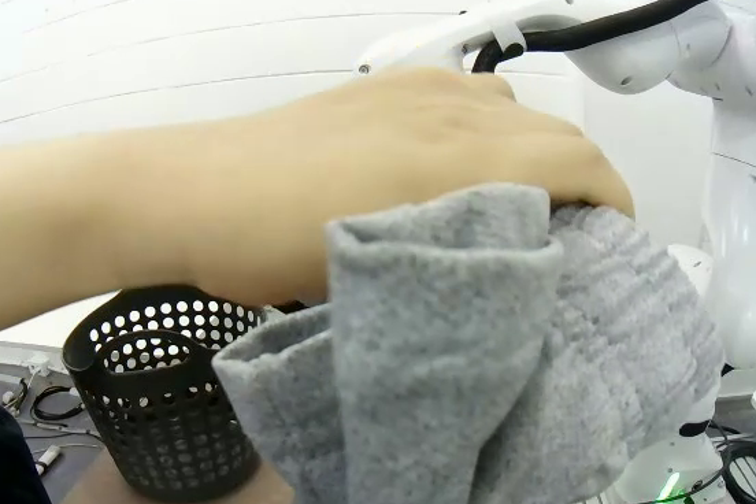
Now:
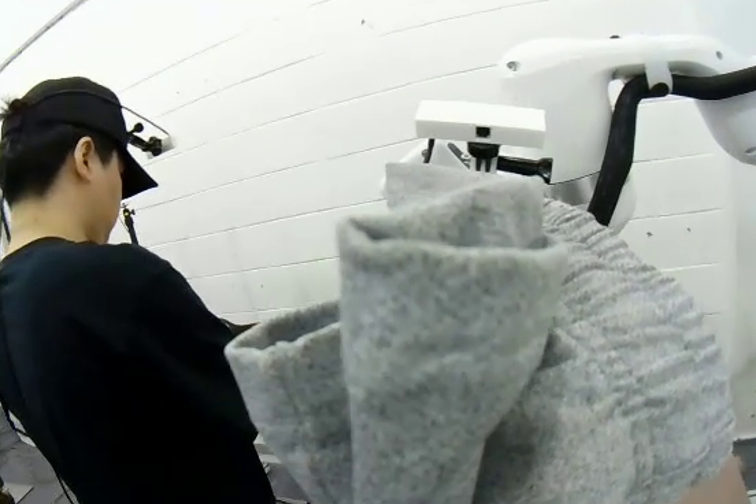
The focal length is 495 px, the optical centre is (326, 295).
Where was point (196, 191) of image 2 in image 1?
[44, 109]
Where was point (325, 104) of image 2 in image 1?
[178, 35]
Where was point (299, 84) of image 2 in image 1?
[158, 12]
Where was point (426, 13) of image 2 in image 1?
out of view
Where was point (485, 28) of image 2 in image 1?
out of view
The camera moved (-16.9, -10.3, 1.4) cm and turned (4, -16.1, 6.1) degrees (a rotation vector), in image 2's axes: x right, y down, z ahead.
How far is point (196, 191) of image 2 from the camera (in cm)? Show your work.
In image 1: (44, 109)
Lens distortion: too large to triangulate
Estimated depth ≈ 217.8 cm
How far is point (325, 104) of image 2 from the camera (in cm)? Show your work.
In image 1: (178, 35)
Lens distortion: too large to triangulate
Estimated depth ≈ 185.9 cm
